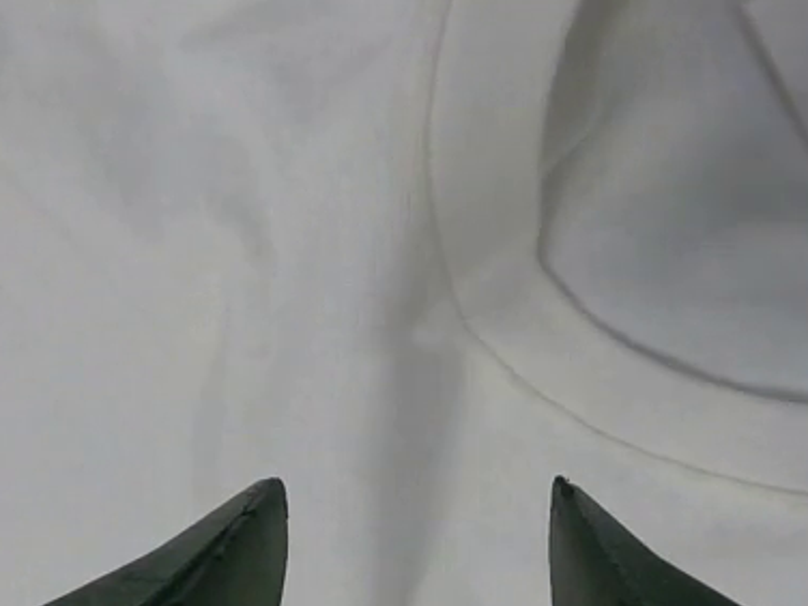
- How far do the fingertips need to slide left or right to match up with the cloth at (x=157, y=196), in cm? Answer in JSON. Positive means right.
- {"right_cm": -7}
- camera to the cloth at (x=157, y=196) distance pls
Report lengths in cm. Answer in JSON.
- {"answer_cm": 21}
